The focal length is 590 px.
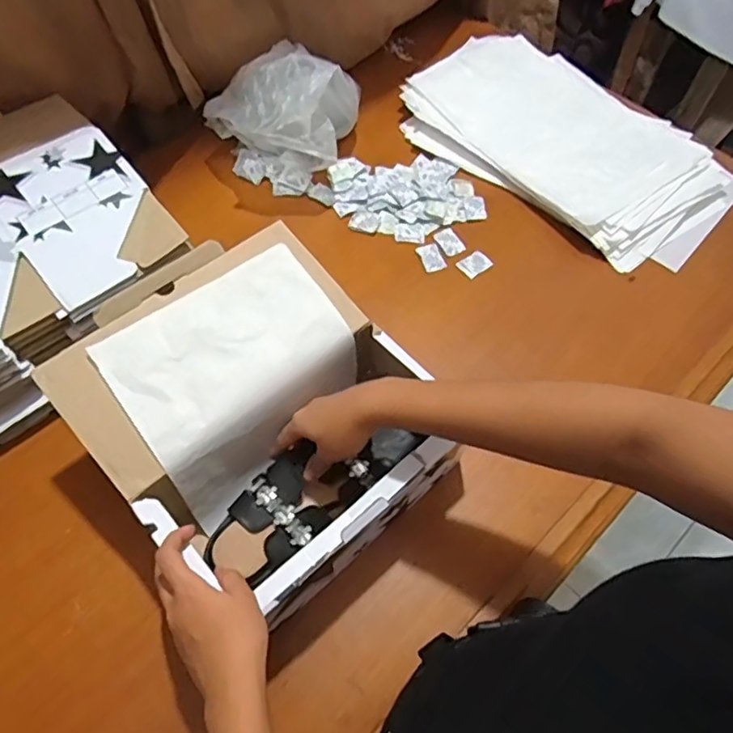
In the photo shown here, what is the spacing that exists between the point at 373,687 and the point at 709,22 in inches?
49.79

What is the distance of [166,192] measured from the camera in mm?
830

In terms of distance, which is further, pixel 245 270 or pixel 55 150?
pixel 55 150

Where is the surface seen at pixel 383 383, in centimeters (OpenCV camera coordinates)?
(1.4, 1.4, 49.0)

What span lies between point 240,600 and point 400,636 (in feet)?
0.580

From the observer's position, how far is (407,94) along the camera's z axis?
2.932 ft

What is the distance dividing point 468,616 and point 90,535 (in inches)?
14.90

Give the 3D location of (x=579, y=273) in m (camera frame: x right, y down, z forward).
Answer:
(0.281, -0.122, 0.784)

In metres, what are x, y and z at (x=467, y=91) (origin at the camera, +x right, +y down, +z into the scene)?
(0.154, -0.419, 0.907)

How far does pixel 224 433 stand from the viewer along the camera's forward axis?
0.537 metres

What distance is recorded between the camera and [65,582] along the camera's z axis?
57.5 cm

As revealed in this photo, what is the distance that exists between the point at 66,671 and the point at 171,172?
2.070 ft

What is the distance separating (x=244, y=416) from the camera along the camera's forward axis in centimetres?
54.5

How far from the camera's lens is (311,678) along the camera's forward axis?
1.740 ft

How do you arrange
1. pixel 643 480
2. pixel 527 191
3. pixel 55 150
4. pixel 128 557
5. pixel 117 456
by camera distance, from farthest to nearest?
pixel 527 191 → pixel 55 150 → pixel 128 557 → pixel 117 456 → pixel 643 480

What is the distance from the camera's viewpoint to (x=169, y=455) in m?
0.519

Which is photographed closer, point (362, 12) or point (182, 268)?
point (182, 268)

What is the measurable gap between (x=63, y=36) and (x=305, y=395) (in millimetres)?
521

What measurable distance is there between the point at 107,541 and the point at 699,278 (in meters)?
0.791

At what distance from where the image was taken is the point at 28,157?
0.642 metres

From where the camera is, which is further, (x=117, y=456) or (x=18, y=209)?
(x=18, y=209)

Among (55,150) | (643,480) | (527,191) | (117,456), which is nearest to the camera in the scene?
(643,480)

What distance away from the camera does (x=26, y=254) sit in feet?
1.958
